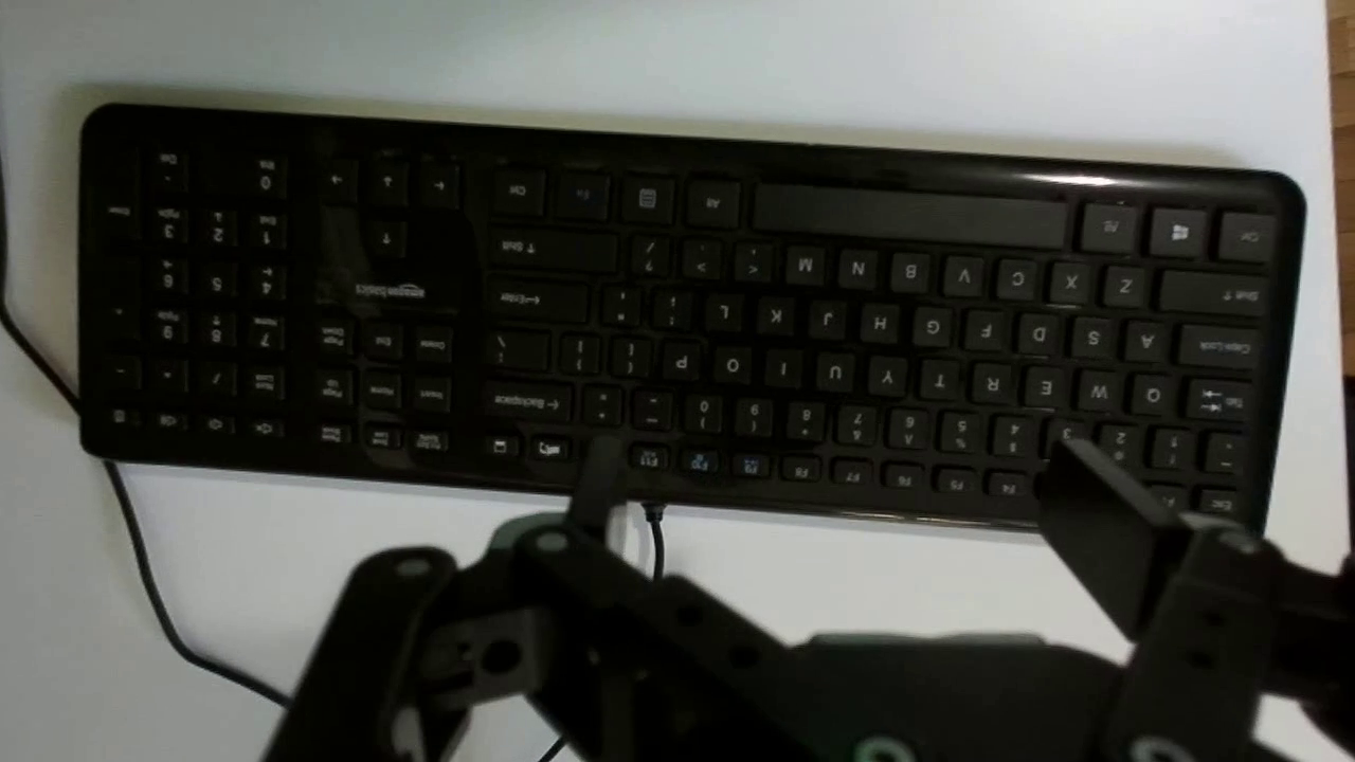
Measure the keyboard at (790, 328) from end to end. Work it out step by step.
Physical size ≈ 44.6 cm
Opposite edges: (80, 286), (1288, 358)
Size in the image = sqrt((1288 - 80)^2 + (358 - 286)^2) = 1210 px
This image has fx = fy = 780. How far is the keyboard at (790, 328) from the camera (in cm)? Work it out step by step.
Distance from the camera = focal length * physical size / size in the image = 780 * 44.6 / 1210 = 28.8 cm
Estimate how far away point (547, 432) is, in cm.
29.5
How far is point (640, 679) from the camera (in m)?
0.094
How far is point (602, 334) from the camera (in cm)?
29.0
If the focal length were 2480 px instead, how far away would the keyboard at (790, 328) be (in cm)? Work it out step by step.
Distance from the camera = focal length * physical size / size in the image = 2480 * 44.6 / 1210 = 91.4 cm
